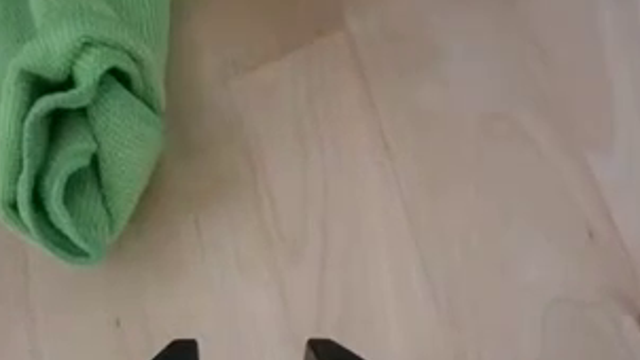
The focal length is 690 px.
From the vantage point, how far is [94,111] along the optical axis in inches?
8.34

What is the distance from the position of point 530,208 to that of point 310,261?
6.3 centimetres

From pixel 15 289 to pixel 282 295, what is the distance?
4.40 inches

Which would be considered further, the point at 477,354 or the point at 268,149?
the point at 268,149

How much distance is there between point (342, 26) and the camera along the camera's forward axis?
236mm

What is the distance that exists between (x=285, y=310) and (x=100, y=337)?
0.230 ft

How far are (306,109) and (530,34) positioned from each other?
6.8cm

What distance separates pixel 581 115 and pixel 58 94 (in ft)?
0.498

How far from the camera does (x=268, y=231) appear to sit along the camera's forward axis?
0.222 meters

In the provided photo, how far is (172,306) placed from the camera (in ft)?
0.739

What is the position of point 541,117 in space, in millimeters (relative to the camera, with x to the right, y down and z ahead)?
(59, -16, 207)

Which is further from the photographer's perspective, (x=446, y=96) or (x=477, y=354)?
(x=446, y=96)

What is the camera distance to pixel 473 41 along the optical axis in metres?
0.220

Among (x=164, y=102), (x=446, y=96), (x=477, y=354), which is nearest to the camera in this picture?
(x=477, y=354)

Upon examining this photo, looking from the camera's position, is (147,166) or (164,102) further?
(164,102)

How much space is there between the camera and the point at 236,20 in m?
0.251

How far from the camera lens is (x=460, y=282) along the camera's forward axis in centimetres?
20.0

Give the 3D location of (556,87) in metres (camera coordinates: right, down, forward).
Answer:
(0.063, -0.024, 0.208)

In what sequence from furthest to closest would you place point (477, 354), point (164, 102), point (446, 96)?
point (164, 102) → point (446, 96) → point (477, 354)

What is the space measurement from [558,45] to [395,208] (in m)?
0.062

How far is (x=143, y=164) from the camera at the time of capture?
0.215m

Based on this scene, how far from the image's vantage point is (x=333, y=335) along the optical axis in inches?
8.11

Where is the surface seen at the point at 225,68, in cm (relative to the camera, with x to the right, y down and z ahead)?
(-3.4, -3.9, 24.6)
